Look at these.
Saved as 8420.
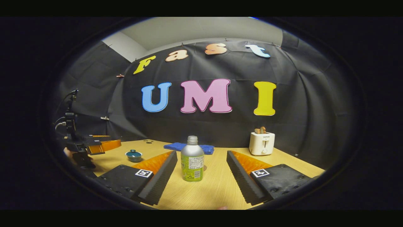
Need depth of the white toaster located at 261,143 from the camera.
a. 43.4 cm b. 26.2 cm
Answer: a. 43.4 cm
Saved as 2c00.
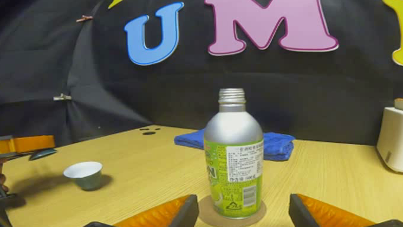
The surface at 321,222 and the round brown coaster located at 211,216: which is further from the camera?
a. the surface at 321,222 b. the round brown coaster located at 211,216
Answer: b. the round brown coaster located at 211,216
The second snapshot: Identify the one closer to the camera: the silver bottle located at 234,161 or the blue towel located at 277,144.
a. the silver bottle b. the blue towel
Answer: a. the silver bottle
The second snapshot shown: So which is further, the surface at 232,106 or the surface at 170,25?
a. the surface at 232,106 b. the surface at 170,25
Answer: b. the surface at 170,25
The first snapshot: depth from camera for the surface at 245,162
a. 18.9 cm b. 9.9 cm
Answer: b. 9.9 cm
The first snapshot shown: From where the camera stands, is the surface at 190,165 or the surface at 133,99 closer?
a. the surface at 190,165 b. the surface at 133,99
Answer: a. the surface at 190,165
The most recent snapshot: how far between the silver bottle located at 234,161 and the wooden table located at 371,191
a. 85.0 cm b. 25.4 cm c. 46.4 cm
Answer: b. 25.4 cm
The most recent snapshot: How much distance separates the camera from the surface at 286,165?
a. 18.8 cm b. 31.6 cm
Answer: b. 31.6 cm
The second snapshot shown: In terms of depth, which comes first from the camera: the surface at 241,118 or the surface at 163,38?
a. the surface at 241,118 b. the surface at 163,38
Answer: a. the surface at 241,118
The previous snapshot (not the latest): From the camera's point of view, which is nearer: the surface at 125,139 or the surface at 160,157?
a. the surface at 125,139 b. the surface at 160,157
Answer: b. the surface at 160,157
